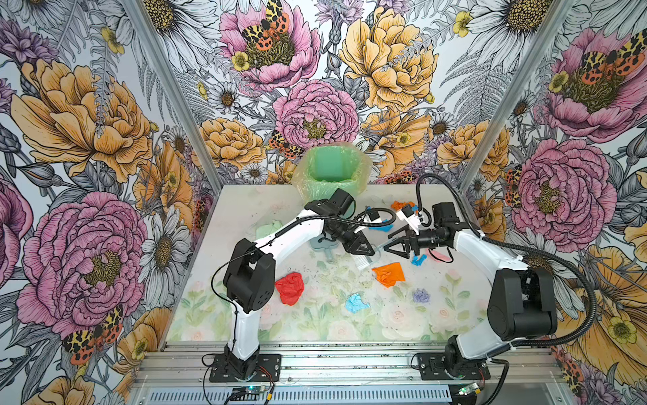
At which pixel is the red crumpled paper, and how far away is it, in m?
(290, 287), 0.887 m
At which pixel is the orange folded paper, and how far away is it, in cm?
(388, 275), 91.3 cm
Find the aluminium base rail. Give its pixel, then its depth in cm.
(358, 372), 75.6 cm
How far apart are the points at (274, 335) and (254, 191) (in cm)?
66.0
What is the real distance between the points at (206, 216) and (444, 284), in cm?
103.2
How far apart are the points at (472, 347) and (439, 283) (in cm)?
33.3
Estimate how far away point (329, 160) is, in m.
1.02
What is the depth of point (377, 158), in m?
1.15
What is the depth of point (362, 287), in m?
0.92
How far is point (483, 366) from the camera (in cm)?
75.5
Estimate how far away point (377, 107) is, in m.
0.98
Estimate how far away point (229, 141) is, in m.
1.07
